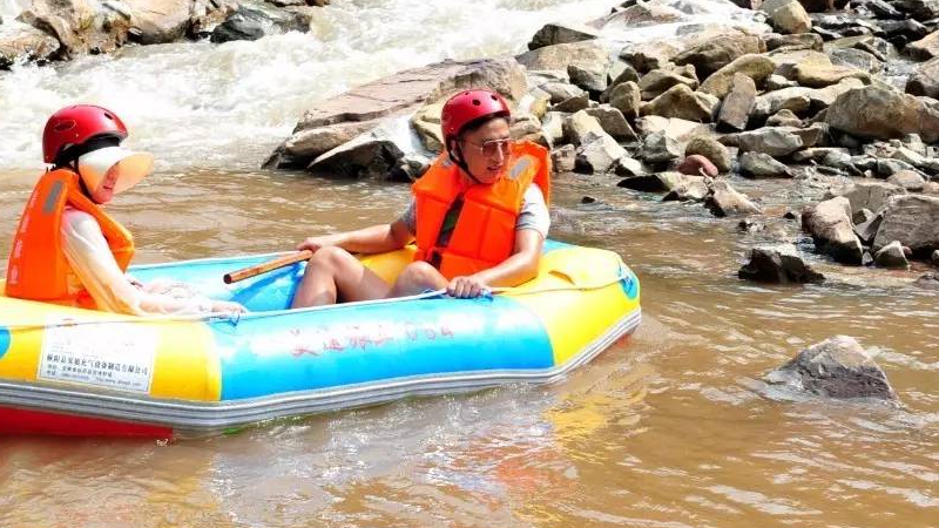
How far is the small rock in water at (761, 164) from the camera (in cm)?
718.8
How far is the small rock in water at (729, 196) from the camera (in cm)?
657.4
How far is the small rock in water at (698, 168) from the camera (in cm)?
718.0
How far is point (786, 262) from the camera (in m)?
5.570
